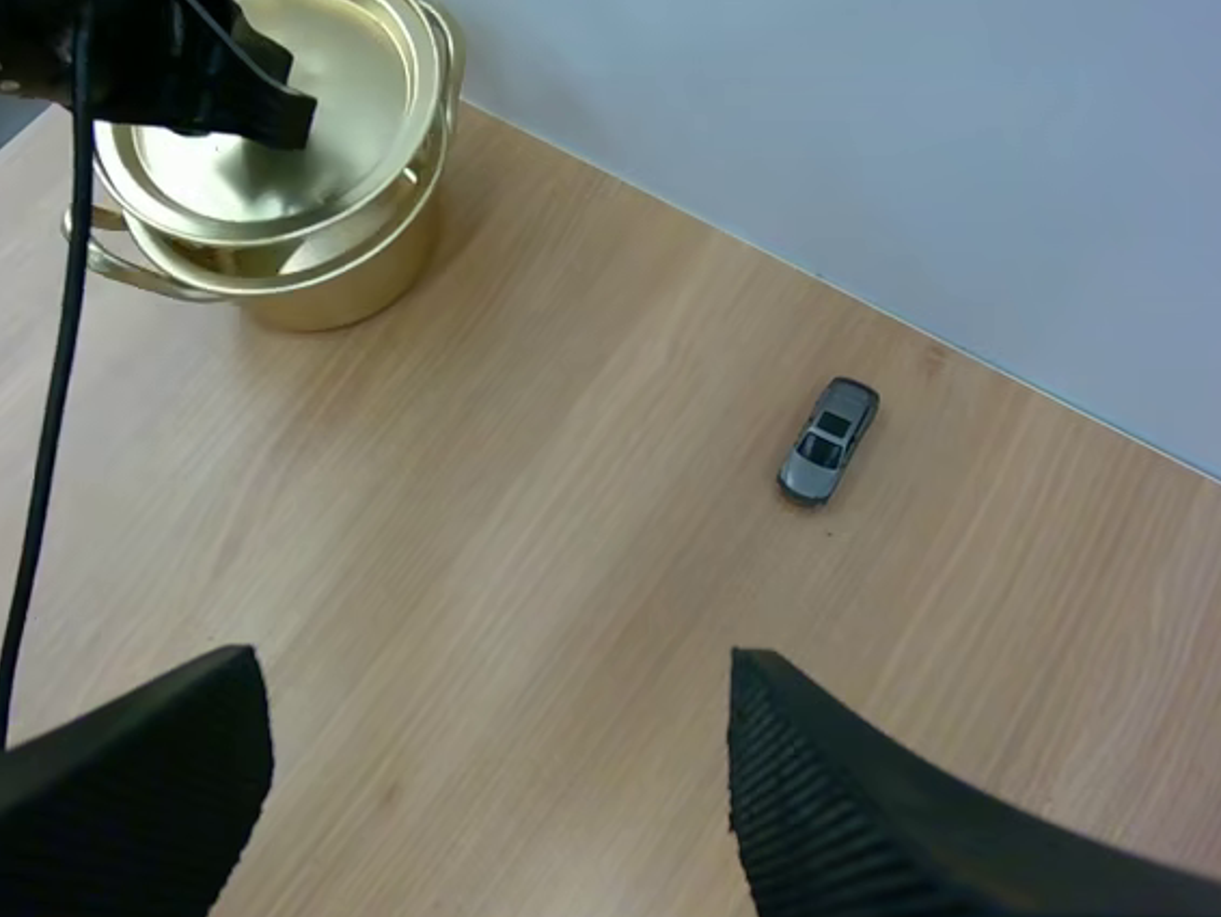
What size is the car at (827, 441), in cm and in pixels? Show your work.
True size ≈ 6.5 cm
Edge pixels: (796, 501), (859, 383)
Apparent size = sqrt((859 - 796)^2 + (501 - 383)^2) = 134 px
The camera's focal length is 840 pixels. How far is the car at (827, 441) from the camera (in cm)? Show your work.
Depth = focal length * true size / apparent size = 840 * 6.5 / 134 = 40.7 cm
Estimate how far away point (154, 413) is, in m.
0.448
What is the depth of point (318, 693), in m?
0.382
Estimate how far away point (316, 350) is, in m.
0.455
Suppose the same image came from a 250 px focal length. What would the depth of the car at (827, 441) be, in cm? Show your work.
Depth = focal length * true size / apparent size = 250 * 6.5 / 134 = 12.1 cm
